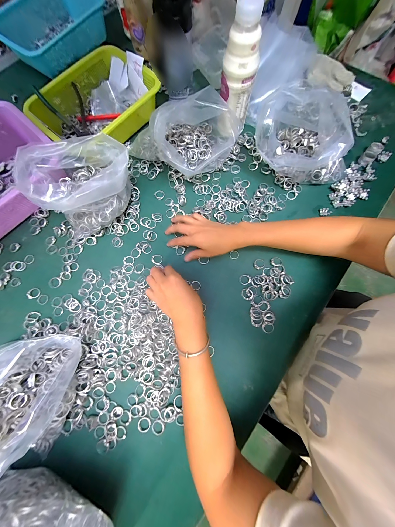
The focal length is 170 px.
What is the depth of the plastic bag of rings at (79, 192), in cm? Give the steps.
Edges: (15, 186), (130, 186)
True span ≈ 22.0 cm
Span in pixels = 130 − 15 = 115 px
Distance = focal length × true span ÷ span in pixels = 170 × 22.0 ÷ 115 = 32.5 cm
